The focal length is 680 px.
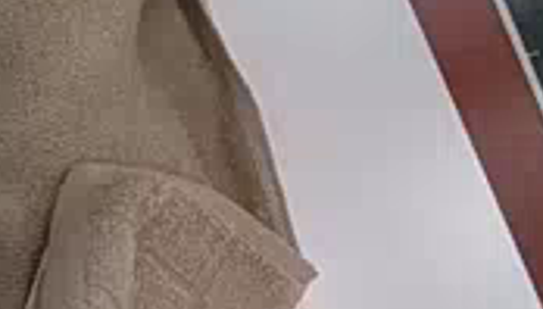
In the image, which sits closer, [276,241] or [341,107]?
[276,241]

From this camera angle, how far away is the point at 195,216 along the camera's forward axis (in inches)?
10.57

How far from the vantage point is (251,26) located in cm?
37.4

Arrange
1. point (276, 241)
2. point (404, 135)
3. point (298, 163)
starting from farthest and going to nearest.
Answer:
point (404, 135)
point (298, 163)
point (276, 241)

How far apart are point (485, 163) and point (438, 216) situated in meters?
2.062

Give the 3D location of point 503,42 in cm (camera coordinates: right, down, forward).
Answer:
(91.7, -43.8, 285.7)

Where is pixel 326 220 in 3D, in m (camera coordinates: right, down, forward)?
(0.028, 0.035, 0.360)

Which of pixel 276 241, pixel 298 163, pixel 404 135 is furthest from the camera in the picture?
pixel 404 135

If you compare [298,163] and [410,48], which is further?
[410,48]

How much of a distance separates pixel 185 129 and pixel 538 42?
3.114 meters

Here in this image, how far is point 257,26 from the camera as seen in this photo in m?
0.376

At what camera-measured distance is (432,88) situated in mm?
478

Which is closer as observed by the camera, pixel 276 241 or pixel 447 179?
pixel 276 241

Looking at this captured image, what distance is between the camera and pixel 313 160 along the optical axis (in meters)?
0.369

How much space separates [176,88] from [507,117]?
2501 mm

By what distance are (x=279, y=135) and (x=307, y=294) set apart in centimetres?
8.4

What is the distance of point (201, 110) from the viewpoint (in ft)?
1.039

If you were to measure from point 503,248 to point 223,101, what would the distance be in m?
0.250

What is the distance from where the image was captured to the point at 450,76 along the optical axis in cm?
243.4

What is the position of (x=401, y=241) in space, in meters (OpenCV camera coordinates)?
(0.074, 0.051, 0.397)

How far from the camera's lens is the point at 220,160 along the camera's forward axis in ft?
1.035

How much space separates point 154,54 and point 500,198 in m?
2.257

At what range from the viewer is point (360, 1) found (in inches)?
17.88
